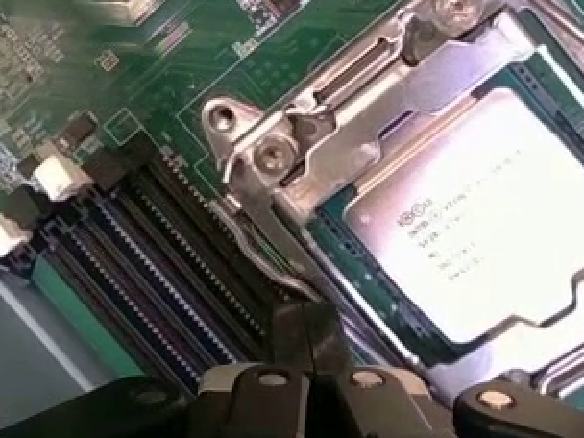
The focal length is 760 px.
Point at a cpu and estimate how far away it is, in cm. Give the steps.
Pixel: (504, 214)
Edge pixels: (404, 293), (575, 156)
Apparent size = √((575 - 404)² + (293 - 156)²) = 219 px
True size ≈ 4.2 cm
Distance = focal length · true size / apparent size = 760 · 4.2 / 219 = 14.6 cm
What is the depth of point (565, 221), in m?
0.142
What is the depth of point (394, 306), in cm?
15.6
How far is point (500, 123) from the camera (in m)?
0.141
